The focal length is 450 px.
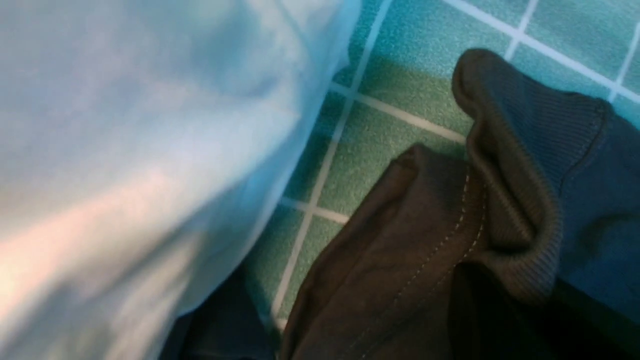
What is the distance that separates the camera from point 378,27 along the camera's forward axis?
140 millimetres

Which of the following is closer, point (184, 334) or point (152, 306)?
point (152, 306)

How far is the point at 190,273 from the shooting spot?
0.092 m

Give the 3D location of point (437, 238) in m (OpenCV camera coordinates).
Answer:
(0.036, 0.017, 0.142)

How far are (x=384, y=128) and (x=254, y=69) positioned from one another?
7.9 centimetres

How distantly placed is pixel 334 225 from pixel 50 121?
0.099 m

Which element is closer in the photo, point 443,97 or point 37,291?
point 37,291

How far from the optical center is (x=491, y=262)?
111 mm

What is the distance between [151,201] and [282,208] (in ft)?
0.232

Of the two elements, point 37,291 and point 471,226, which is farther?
point 471,226

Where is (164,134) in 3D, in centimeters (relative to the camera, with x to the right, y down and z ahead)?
(-2.4, -0.8, 7.0)

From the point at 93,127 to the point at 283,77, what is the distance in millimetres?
31

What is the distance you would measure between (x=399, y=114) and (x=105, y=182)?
0.327ft

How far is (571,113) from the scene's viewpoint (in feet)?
0.493

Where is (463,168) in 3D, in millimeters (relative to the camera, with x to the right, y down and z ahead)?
(46, -6, 145)

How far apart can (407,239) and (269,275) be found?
1.78 inches

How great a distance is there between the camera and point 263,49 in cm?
7.2

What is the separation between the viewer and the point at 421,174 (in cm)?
14.3

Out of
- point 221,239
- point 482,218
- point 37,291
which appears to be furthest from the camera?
point 482,218

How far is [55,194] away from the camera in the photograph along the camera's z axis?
0.212 ft

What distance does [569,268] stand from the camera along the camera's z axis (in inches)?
6.16

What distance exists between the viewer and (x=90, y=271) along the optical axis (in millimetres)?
72

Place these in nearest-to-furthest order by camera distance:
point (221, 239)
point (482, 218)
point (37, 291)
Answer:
point (37, 291) < point (221, 239) < point (482, 218)
